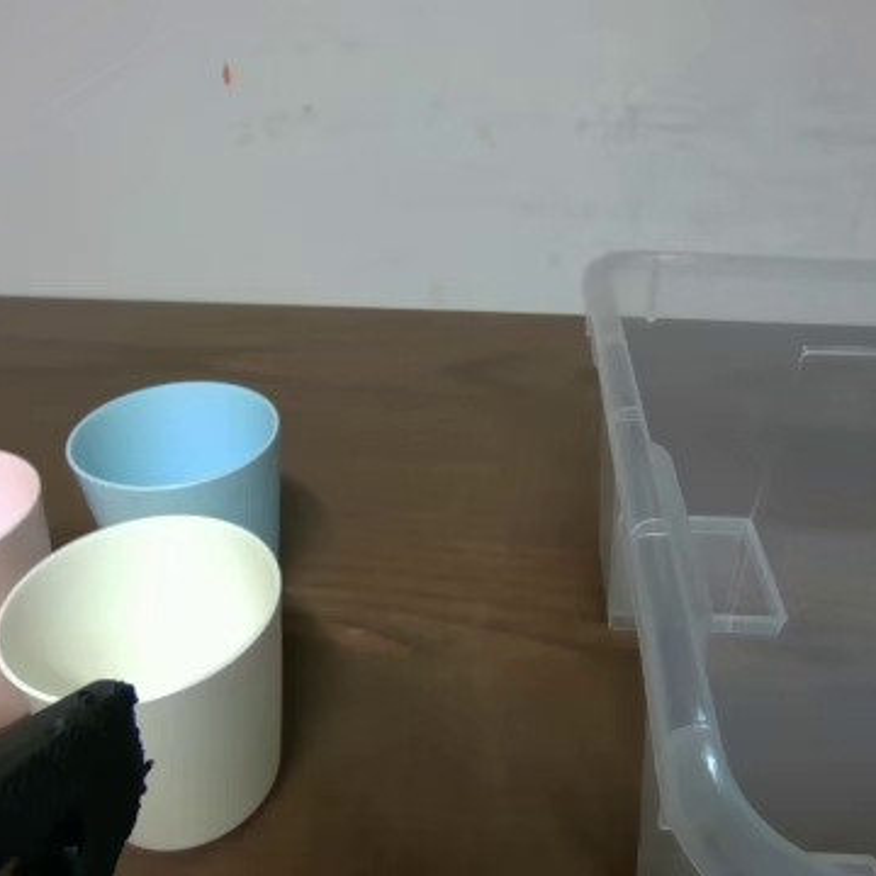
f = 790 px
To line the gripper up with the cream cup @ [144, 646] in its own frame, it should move 12 centimeters to the left and 11 centimeters down.
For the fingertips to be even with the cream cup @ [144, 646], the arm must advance 14 centimeters.
